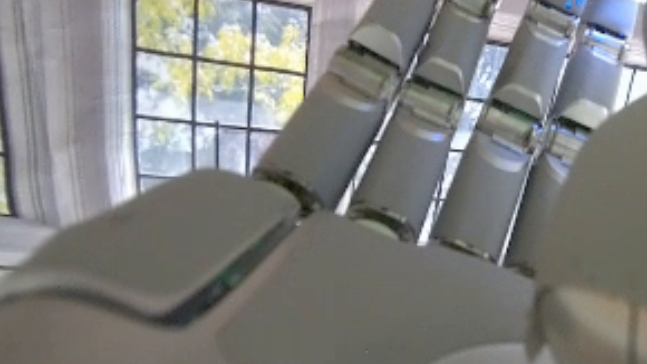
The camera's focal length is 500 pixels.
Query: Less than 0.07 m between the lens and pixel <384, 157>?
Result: no
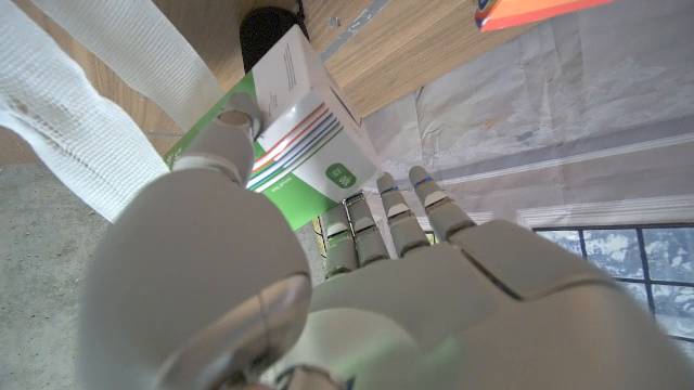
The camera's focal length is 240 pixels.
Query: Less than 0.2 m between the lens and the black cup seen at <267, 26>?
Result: no
